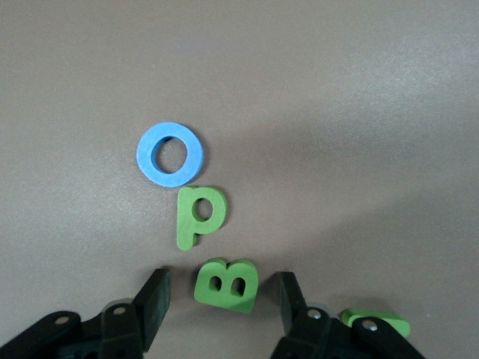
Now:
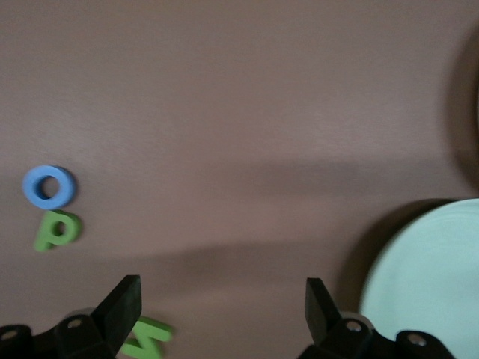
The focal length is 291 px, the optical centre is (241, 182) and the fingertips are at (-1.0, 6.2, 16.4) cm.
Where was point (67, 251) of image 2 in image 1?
[219, 243]
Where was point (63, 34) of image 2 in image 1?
out of view
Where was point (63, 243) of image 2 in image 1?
[213, 229]
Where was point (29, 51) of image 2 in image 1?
out of view
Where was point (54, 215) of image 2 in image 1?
[192, 192]
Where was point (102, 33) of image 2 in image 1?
out of view
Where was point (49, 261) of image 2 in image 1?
[200, 262]
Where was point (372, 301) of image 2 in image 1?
out of view
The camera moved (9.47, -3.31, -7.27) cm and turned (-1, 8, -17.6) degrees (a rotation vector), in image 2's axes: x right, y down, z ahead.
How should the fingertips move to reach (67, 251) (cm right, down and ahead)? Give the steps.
Match in image 1: (219, 243)
Lens distortion: small
Corrected for the turn = (219, 243) rotated by (1, -8, 17.6) degrees = (161, 223)
Shift in x = 161 - 67 = 94 px
Pixels from centre = 161 - 241 = -80 px
Depth = (focal length * move right - pixels from centre * move ahead) / shift = (291 * 9.47 - (-80) * (-7.27)) / 94 = (2755.77 - 581.6) / 94 = 2174.17 / 94 = 23.1 cm
Right of the camera ≈ -13.9 cm
Down from the camera ≈ 5.6 cm
From the fingertips = (right, down, depth) - fingertips = (-13.9, 5.6, 23.1) - (-1.0, 6.2, 16.4) = (-12.9, -0.6, 6.7) cm
If I closed now, would that point be between the fingertips? no
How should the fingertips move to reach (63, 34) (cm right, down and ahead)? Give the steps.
Match in image 1: out of view, so can't triangulate
Estimated depth ≈ 21.3 cm
Right of the camera ≈ -13.2 cm
Down from the camera ≈ -11.0 cm
From the fingertips = (right, down, depth) - fingertips = (-13.2, -11.0, 21.3) - (-1.0, 6.2, 16.4) = (-12.2, -17.2, 4.9) cm
If I closed now, would that point be between the fingertips? no
